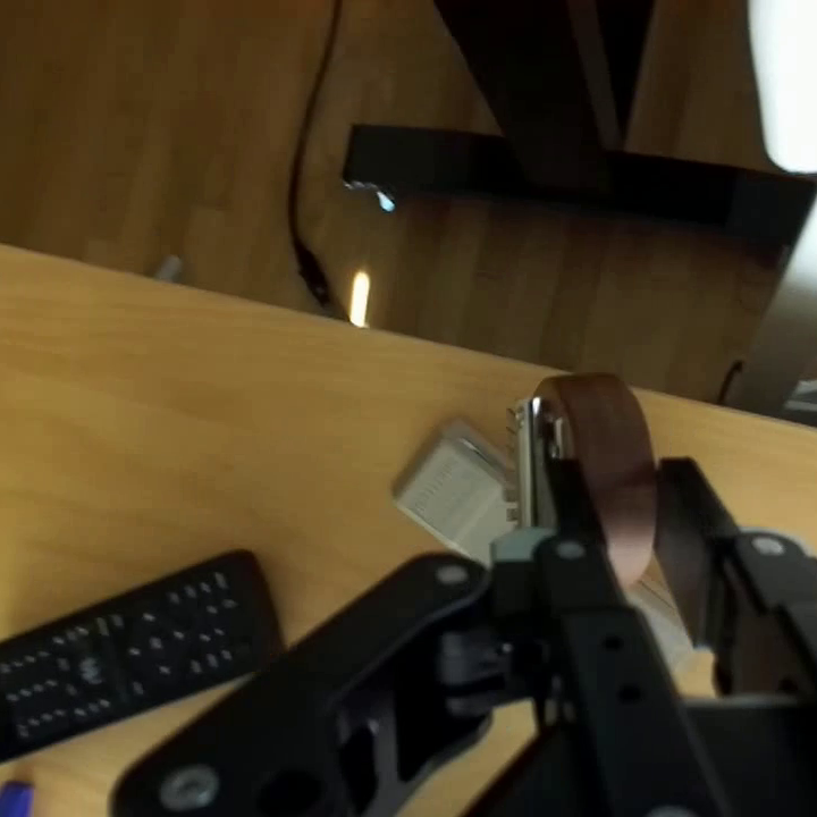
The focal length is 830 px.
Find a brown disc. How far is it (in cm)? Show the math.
Position in the image: (592, 404)
Endpoints: (575, 374), (653, 546)
Apparent size = sqrt((653 - 575)^2 + (546 - 374)^2) = 189 px
Real size ≈ 4.3 cm
Depth = focal length * real size / apparent size = 830 * 4.3 / 189 = 18.9 cm
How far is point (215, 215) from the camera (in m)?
1.274
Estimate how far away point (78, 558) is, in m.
0.421
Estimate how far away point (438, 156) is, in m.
1.089
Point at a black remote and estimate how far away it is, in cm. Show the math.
Position in the image: (169, 639)
Endpoints: (97, 603), (139, 711)
Apparent size = sqrt((139 - 97)^2 + (711 - 603)^2) = 116 px
Real size ≈ 5.3 cm
Depth = focal length * real size / apparent size = 830 * 5.3 / 116 = 37.9 cm
